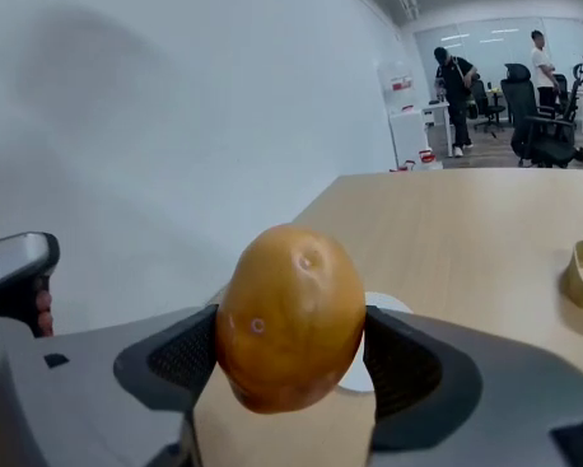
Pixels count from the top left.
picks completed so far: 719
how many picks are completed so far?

719 picks are completed so far.

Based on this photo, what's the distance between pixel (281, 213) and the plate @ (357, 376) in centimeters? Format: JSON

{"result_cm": 47.8}

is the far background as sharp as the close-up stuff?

No, the far background looks softer and less detailed than the object up close.

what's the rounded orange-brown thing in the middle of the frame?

It looks like a potato or a similar piece of produce, possibly a plastic toy one.

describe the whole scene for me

A dark-tipped gripper is holding a rounded orange-brown item over a light wood table next to a plain pale wall. A white round item sits on the table behind it, and part of a yellowish object shows at the right edge. In the background there's an office area with black chairs and two people standing.

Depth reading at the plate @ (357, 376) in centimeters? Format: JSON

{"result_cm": 20.9}

